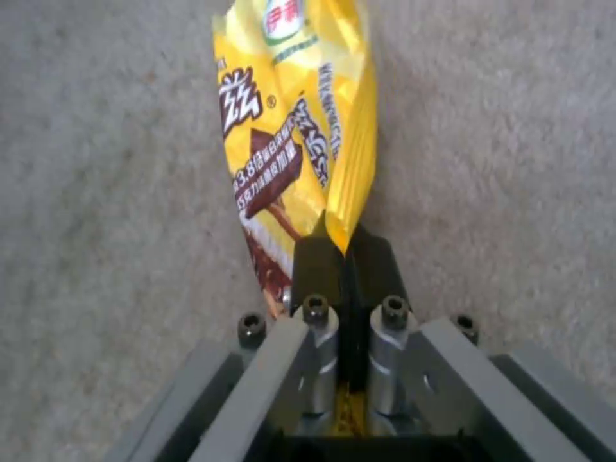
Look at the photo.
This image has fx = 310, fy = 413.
Which one is closer to the lens, the yellow snack wrapper at (x=289, y=121) or the surface at (x=169, y=127), in this image?
The yellow snack wrapper at (x=289, y=121)
The surface at (x=235, y=234) is less than 100 mm from camera, true? Yes or no?
No
Checking: how far is the surface at (x=90, y=162) from my camera right now (millimeters)? Roughly is fine.
142 mm
What's the distance from my viewpoint to the surface at (x=198, y=318) (millimeters)? Roughly is fine.
130 mm
i need the depth for the surface at (x=273, y=155)
I need it in millimeters. Roughly is fine.
123 mm
How far is the surface at (x=90, y=162) from the yellow snack wrapper at (x=289, y=121) (millimeters)? Roughly is fine.
95 mm
